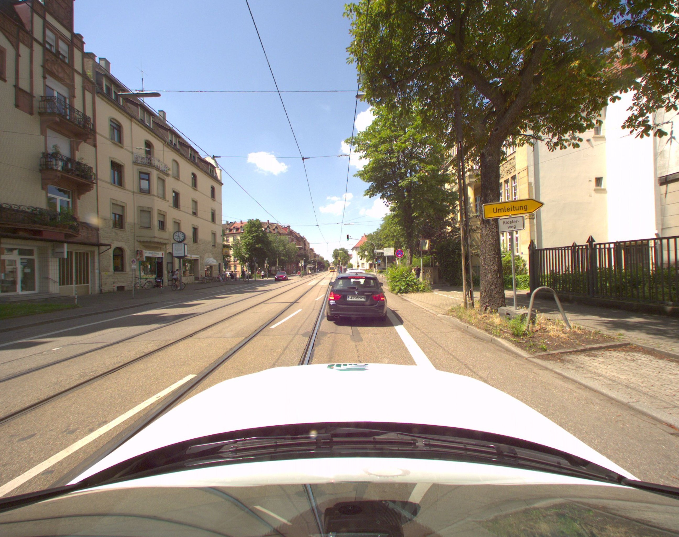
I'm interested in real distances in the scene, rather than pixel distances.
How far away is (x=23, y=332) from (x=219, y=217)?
3502 centimetres

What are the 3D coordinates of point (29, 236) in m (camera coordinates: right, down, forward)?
(-17.40, -1.66, 14.03)

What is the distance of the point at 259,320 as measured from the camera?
779cm

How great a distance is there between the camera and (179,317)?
29.4ft

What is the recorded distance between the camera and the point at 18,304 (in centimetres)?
1166

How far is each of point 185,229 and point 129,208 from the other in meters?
8.40

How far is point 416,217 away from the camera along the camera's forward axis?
1710 centimetres

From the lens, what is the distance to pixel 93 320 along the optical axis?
9363 millimetres

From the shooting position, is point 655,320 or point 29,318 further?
point 29,318

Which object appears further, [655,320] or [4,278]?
[4,278]

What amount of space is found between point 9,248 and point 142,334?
624 inches

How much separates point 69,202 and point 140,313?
13815 mm

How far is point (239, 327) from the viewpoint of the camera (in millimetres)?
6889

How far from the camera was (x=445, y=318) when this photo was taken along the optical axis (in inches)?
309

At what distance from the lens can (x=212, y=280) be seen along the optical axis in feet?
119

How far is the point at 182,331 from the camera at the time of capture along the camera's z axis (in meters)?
6.77

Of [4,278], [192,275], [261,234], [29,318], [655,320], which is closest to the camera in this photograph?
[655,320]

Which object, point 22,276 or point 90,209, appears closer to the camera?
point 22,276

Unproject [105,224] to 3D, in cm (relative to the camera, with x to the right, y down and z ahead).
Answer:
(-1844, -326, 1967)

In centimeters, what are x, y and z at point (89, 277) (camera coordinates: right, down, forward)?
(-1856, 71, 1853)

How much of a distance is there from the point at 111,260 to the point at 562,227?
34.5 metres

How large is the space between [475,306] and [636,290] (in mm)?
6087

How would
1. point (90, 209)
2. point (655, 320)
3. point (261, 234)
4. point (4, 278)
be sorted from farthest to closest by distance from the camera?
point (261, 234), point (90, 209), point (4, 278), point (655, 320)
